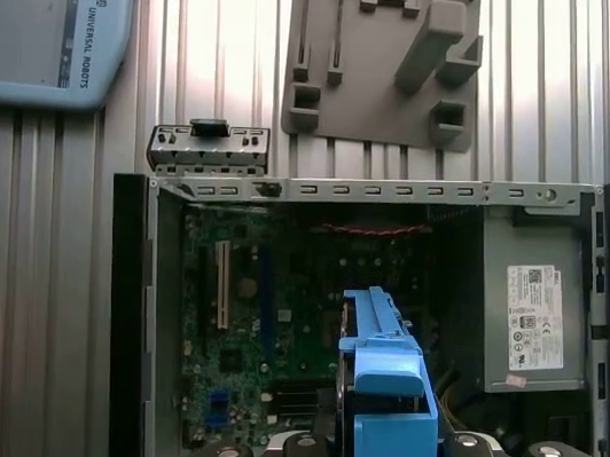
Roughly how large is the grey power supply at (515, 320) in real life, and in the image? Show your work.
True size ≈ 12.3 cm
Edges: (514, 391), (517, 226)
Size in the image = √((517 - 514)² + (391 - 226)²) = 165 px
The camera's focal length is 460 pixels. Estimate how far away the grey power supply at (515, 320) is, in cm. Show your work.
Distance from the camera = focal length × true size / size in the image = 460 × 12.3 / 165 = 34.3 cm
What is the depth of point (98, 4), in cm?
43.5
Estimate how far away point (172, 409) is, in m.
0.41
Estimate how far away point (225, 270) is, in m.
0.44
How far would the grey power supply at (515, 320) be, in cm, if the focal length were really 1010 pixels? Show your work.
Distance from the camera = focal length × true size / size in the image = 1010 × 12.3 / 165 = 75.3 cm
